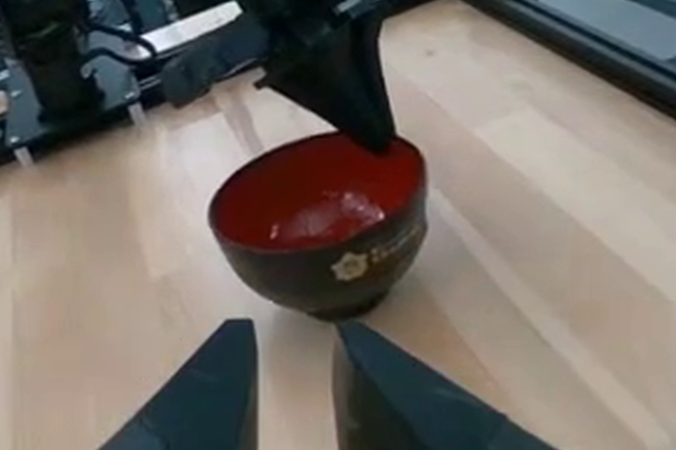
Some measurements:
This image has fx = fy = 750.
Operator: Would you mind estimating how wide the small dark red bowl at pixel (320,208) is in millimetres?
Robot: About 108 millimeters, judging by the image.
